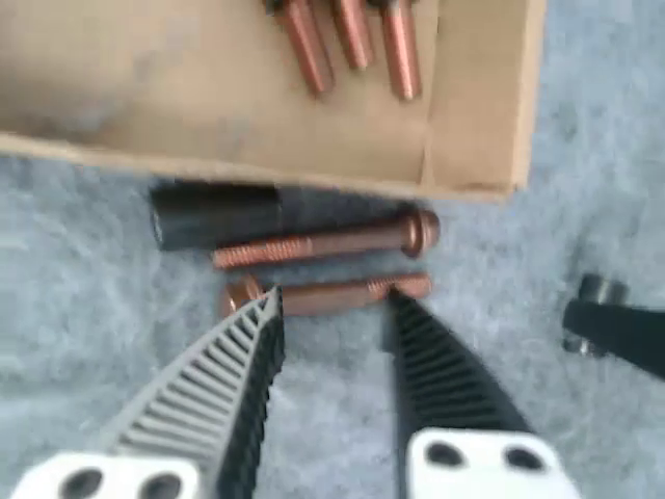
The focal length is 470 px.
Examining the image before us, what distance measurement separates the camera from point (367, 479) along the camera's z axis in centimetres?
17.2

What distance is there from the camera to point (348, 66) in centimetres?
15.9

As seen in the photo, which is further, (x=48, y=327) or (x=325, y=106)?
(x=325, y=106)

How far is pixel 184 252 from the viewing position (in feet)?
0.464

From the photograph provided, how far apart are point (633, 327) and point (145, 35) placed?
18.0 centimetres

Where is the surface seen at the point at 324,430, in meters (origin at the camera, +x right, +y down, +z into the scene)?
(-0.003, 0.063, 0.164)

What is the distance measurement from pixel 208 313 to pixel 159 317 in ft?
0.046

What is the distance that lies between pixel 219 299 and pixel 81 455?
7.6 cm

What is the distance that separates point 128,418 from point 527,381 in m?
0.168

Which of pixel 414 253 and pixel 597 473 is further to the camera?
pixel 597 473

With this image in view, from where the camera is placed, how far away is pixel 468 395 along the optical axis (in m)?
0.089

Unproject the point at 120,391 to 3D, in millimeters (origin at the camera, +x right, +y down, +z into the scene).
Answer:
(-61, 41, 136)

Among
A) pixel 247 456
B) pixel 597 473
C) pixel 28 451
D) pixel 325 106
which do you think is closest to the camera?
pixel 247 456

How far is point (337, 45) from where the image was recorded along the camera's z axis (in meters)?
0.157

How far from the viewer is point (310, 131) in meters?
0.155

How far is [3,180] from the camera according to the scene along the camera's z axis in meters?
0.124

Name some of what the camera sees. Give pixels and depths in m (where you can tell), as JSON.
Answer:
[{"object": "cardboard box", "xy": [260, 166]}, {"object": "black sleeve", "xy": [212, 214], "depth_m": 0.128}, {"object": "copper bolt", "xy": [333, 295], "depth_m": 0.153}]

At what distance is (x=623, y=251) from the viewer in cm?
21.7
